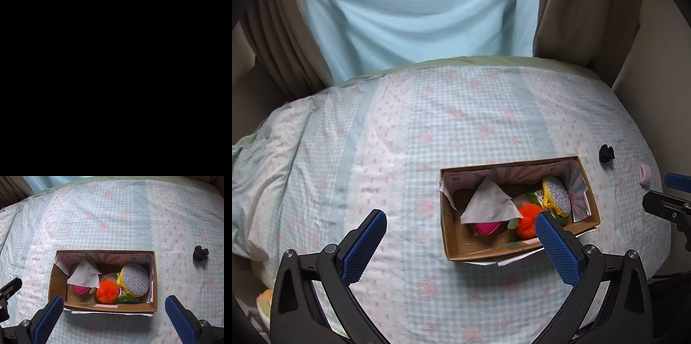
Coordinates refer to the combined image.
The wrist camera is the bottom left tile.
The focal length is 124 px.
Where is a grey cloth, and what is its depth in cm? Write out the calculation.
Location: (86, 275)
Endpoints: (82, 286), (87, 259)
Size in pixels = sqrt((87 - 82)^2 + (286 - 259)^2) = 27 px
Real size: about 9.3 cm
Depth = focal length * real size / size in pixels = 124 * 9.3 / 27 = 42.7 cm
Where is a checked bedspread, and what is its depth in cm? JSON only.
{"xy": [103, 220], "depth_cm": 52.4}
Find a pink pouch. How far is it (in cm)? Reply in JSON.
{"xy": [80, 289], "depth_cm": 39.1}
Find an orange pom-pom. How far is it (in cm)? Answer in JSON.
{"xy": [108, 292], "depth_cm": 35.2}
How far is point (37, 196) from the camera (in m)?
0.731
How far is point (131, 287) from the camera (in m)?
0.348
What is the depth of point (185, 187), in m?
0.518
